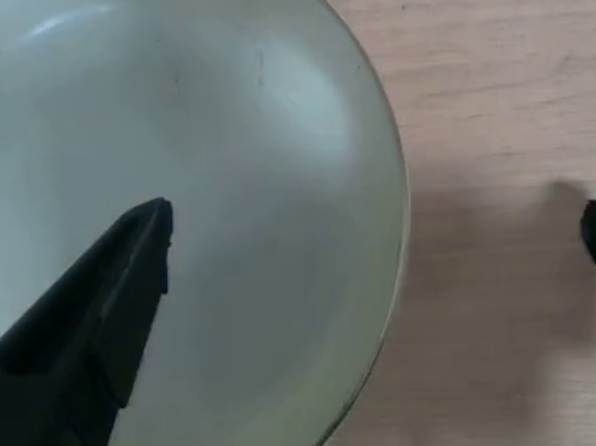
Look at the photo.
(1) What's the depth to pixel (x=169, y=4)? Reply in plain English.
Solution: It's roughly 16.4 cm from the lens.
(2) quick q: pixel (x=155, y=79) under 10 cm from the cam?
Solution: No.
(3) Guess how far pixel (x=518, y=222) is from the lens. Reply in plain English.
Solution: Around 13.2 cm.
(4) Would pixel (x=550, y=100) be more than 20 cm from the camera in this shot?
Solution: No.
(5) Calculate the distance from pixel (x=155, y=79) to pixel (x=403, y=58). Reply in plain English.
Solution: Approximately 7.3 cm.
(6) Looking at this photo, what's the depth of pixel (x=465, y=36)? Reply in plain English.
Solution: Roughly 14.7 cm.
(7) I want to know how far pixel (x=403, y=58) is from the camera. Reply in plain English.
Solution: 14.8 cm.
